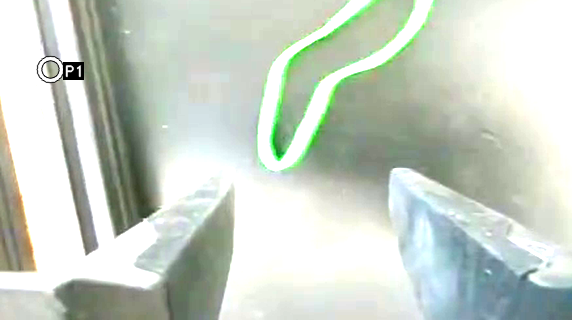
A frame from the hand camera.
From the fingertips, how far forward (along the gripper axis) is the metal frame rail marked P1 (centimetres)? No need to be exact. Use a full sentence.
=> The forward distance from the fingertips along the tool axis to the metal frame rail marked P1 is 5cm.
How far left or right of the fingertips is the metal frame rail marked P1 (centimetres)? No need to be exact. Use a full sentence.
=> Taken left-right from the claw, the metal frame rail marked P1 is located 9cm to the left.
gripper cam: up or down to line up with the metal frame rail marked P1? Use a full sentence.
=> Per the wrist feed, pointing the jaws at the metal frame rail marked P1 needs a move up.
